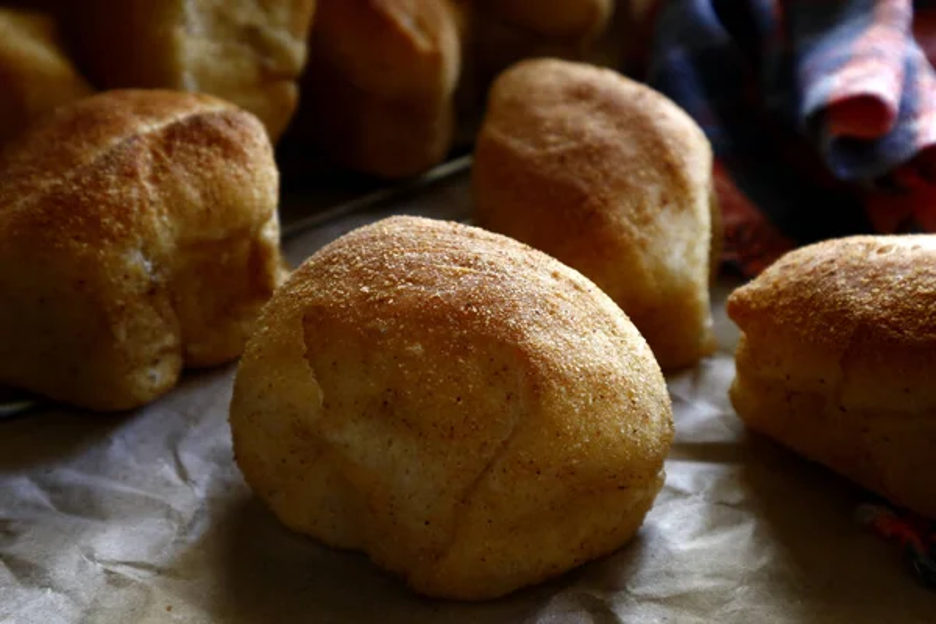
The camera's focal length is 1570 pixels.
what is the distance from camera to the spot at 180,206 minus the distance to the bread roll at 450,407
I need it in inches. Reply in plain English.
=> By about 2.0 inches.
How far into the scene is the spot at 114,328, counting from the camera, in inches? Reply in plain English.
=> Somewhere near 12.0 inches.
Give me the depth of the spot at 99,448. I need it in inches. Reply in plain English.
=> I'd estimate 12.0 inches.
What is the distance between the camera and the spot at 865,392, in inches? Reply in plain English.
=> Roughly 11.1 inches.
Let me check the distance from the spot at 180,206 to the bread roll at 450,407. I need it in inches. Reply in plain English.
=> Around 3.3 inches.
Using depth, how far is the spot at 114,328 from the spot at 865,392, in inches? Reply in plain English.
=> 5.6 inches or so.
